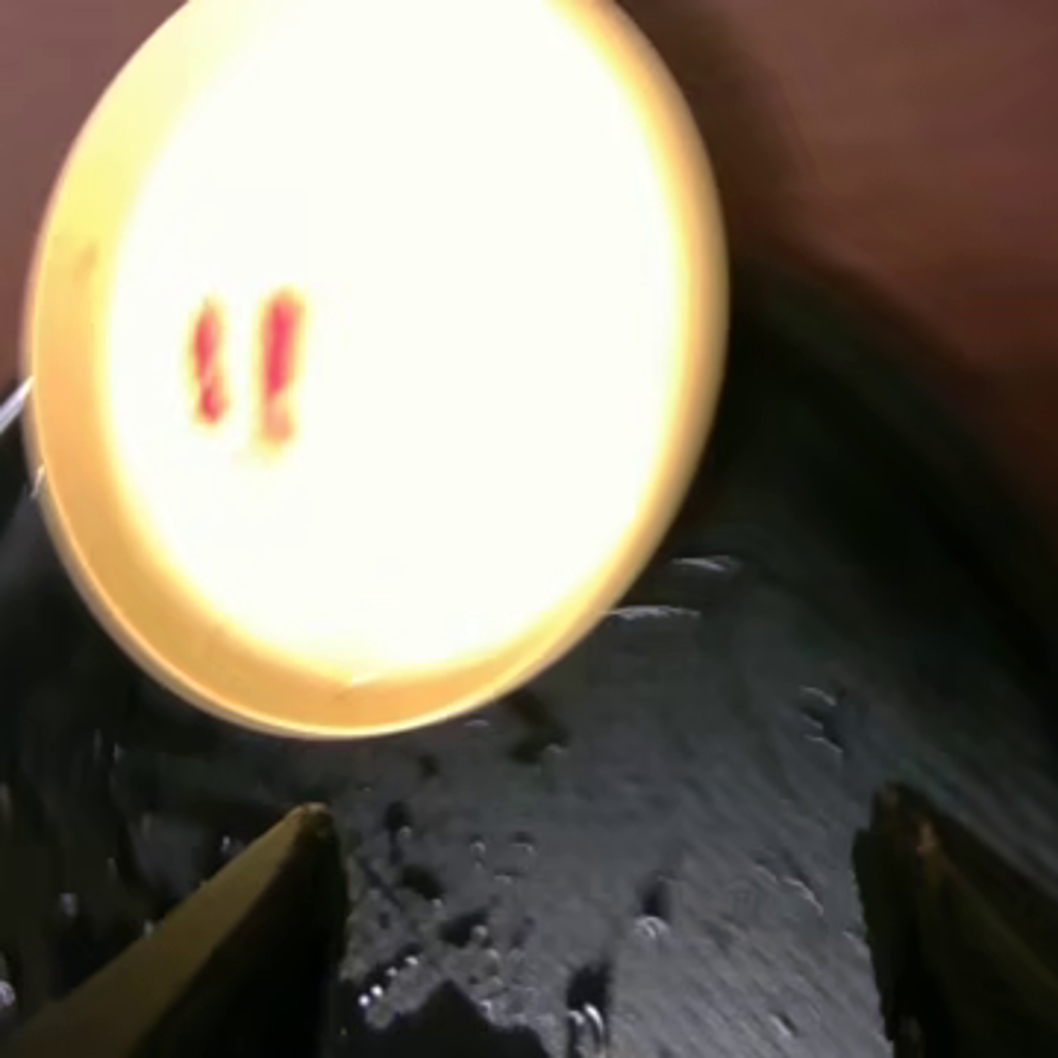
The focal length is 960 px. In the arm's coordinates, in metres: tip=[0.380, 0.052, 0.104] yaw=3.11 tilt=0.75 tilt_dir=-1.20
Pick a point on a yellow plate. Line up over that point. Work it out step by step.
Yellow plate: pixel (368, 351)
Where the gripper would land: (762, 821)
Gap right in the picture ≈ -0.086 m
Gap up in the picture ≈ 0.107 m
Picture right, in the arm's axes = (cos(yaw), sin(yaw)) = (cos(3.11), sin(3.11)) = (-1.000, 0.032)
Picture up, in the arm's axes = (-sin(yaw), cos(yaw)) = (-0.032, -1.000)
Move = gap right * picture right + gap up * picture up = -0.086 * (-1.000, 0.032) + 0.107 * (-0.032, -1.000) = (0.083, -0.110) m
New position = tip + move = (0.380, 0.052) + (0.083, -0.110) = (0.463, -0.058) m
Length of the move = sqrt(0.083^2 + (-0.110)^2) = 0.138 m
Lined up already (within 0.02 m)? 0.138 >= 0.02, so no
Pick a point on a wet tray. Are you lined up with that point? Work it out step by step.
Wet tray: pixel (827, 733)
Where the gripper would land: (762, 821)
Gap right in the picture ≈ 0.013 m
Gap up in the picture ≈ 0.017 m
Picture right, in the arm's axes = (cos(yaw), sin(yaw)) = (cos(3.11), sin(3.11)) = (-1.000, 0.032)
Picture up, in the arm's axes = (-sin(yaw), cos(yaw)) = (-0.032, -1.000)
Move = gap right * picture right + gap up * picture up = 0.013 * (-1.000, 0.032) + 0.017 * (-0.032, -1.000) = (-0.014, -0.017) m
New position = tip + move = (0.380, 0.052) + (-0.014, -0.017) = (0.366, 0.035) m
Length of the move = sqrt((-0.014)^2 + (-0.017)^2) = 0.022 m
Lined up (within 0.02 m)? 0.022 >= 0.02, so no
